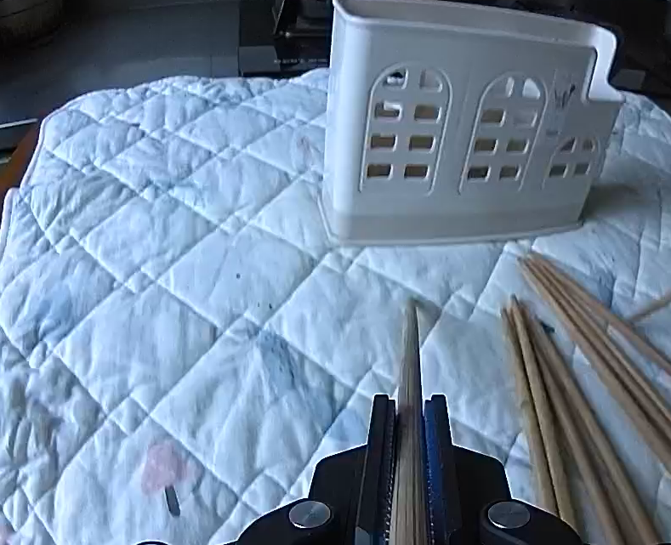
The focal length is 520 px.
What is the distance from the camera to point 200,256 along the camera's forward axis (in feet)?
1.046

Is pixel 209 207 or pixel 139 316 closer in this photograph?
pixel 139 316

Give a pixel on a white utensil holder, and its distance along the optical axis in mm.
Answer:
[467, 133], 286 mm

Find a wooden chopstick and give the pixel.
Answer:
(409, 410)

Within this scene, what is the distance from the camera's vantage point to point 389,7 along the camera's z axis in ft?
0.935

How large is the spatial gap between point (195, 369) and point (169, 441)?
43 mm

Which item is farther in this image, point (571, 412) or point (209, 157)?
point (209, 157)

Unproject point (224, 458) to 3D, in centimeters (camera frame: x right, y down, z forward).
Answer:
(-5.1, 8.1, 21.9)

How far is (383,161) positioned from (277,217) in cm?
9.1

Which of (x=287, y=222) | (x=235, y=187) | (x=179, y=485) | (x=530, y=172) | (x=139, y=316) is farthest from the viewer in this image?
(x=235, y=187)

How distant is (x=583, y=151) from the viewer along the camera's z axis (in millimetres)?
315

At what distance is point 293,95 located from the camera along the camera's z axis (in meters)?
0.505

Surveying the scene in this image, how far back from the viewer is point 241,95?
1.653 feet

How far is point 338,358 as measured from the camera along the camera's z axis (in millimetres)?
263

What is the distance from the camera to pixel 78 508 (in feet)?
0.635

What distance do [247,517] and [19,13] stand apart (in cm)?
87.6

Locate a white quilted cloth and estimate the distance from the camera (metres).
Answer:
(152, 282), 0.301 metres

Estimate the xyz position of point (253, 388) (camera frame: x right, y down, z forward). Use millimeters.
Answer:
(-41, 55, 248)

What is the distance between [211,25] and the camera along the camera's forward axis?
30.28 inches

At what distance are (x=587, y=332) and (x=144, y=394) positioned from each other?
0.243m
